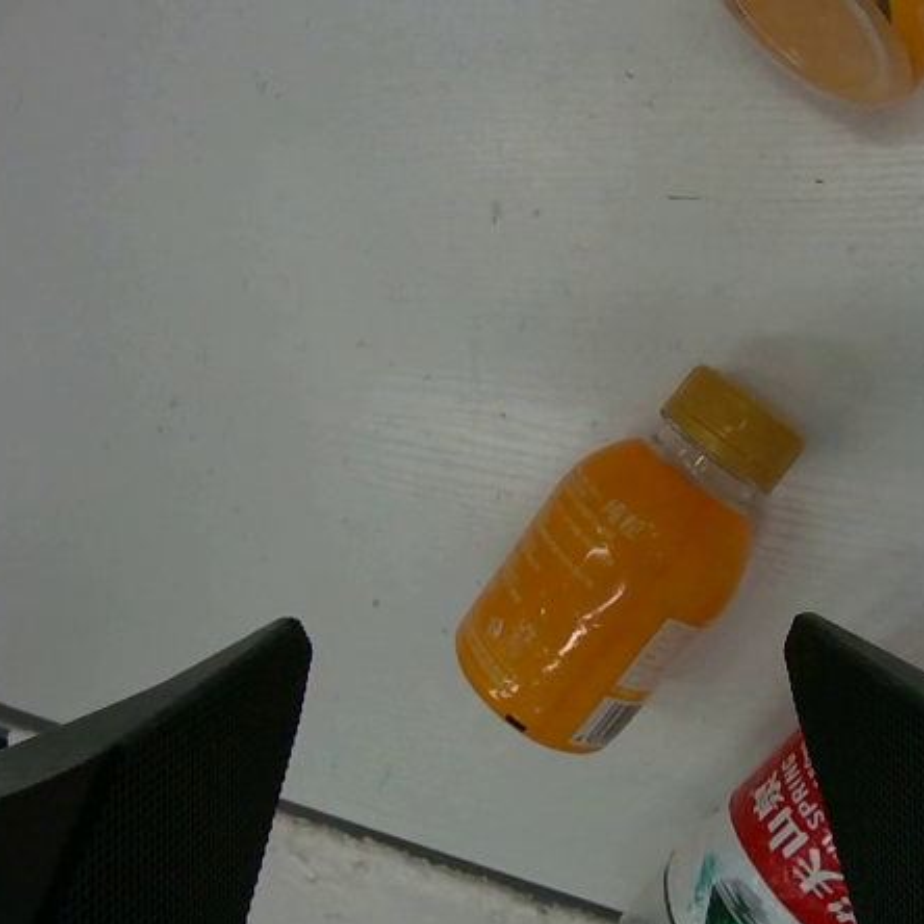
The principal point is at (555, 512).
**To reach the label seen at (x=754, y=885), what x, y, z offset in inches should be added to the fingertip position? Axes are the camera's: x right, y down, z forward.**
(2.3, 3.6, 3.5)

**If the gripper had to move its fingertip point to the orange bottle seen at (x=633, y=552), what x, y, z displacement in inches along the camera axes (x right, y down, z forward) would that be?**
(0.9, -0.3, 3.0)

